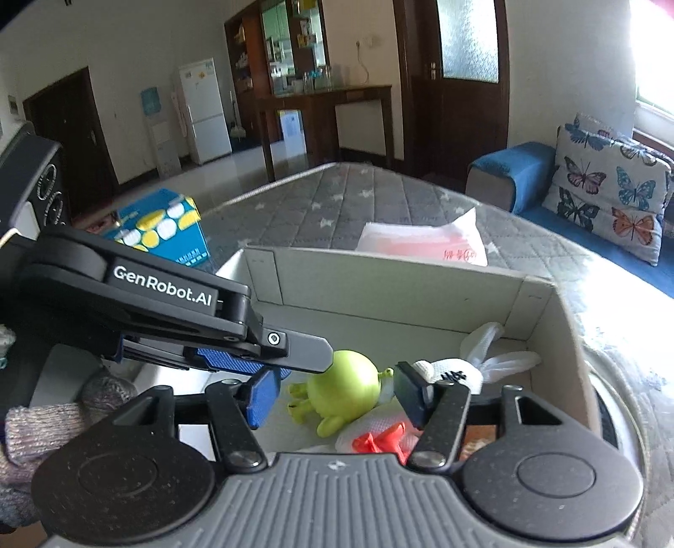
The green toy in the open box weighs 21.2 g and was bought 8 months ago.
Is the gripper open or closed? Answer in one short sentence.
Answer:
The gripper is open.
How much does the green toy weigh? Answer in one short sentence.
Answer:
The green toy weighs 21.2 g.
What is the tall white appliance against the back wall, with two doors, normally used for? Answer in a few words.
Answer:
Keeping food cold
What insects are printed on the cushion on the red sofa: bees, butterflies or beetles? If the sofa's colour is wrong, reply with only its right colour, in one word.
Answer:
Blue
distance camera the blue carton at x=162, y=230
Answer:
34.3 cm
How much distance separates the camera from the cardboard box at x=544, y=312?
Answer:
21.9 cm
